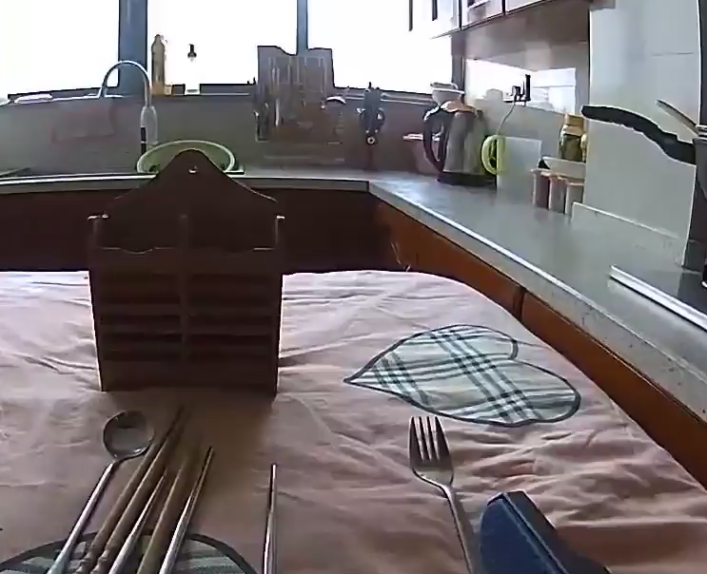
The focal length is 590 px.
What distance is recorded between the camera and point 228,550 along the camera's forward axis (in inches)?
10.01

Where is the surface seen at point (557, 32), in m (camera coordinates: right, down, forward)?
(0.551, -0.648, 1.350)

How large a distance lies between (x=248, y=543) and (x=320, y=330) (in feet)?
0.99

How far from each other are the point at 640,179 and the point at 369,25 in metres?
1.52

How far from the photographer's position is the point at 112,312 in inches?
15.18

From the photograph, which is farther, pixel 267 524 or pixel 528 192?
pixel 528 192

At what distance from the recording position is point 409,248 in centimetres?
119.1

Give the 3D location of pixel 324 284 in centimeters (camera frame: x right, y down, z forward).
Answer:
(-3.6, -0.3, 70.9)

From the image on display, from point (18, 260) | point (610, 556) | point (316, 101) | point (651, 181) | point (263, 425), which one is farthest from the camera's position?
point (316, 101)

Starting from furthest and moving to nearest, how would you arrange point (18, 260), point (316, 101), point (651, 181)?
1. point (316, 101)
2. point (18, 260)
3. point (651, 181)

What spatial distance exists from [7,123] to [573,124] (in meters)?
1.83

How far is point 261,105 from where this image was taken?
1814mm

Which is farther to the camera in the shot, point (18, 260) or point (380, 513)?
point (18, 260)

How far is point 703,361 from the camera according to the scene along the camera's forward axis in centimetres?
41.6

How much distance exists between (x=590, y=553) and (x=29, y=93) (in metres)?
2.23

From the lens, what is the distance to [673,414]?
1.349 ft

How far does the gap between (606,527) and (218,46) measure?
2084 millimetres

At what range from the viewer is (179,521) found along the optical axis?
0.879 ft

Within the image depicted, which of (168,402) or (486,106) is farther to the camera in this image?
(486,106)

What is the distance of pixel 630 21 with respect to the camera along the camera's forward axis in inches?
33.30

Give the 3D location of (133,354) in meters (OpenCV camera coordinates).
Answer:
(-0.158, 0.049, 0.399)

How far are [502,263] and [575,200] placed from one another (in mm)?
492

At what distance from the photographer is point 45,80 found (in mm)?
1872
